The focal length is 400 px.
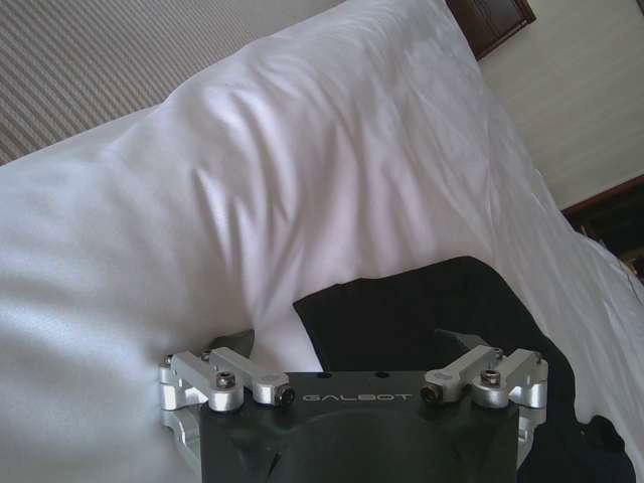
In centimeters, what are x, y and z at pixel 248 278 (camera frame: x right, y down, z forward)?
(-3.5, 1.4, 18.5)

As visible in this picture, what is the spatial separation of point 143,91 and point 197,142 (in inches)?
10.81

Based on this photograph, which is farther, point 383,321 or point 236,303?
point 383,321

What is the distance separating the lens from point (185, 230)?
0.173m

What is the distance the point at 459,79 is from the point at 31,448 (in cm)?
89.9

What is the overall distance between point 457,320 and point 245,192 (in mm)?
218

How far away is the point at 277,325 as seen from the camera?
0.194 m

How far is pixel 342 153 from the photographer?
31.0cm

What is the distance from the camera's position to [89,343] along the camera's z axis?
0.425 ft

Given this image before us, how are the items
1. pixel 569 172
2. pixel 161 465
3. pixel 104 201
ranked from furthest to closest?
pixel 569 172, pixel 104 201, pixel 161 465

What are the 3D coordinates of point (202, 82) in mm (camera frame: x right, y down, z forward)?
(-95, -130, 310)

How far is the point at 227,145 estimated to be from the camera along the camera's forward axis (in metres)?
0.229

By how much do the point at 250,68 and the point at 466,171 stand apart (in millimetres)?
353

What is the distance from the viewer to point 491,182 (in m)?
0.617

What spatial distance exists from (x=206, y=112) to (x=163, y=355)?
0.559ft

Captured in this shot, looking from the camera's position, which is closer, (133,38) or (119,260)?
(119,260)

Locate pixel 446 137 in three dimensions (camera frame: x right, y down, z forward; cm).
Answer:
(18.0, -16.3, 58.5)

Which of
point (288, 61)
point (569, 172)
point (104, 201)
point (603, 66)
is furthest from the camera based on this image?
point (569, 172)

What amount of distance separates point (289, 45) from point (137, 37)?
0.179 metres

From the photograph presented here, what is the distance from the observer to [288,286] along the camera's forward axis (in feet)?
0.669

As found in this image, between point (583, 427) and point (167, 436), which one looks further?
point (583, 427)

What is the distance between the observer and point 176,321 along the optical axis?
152 mm

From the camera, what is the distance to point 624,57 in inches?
106.15
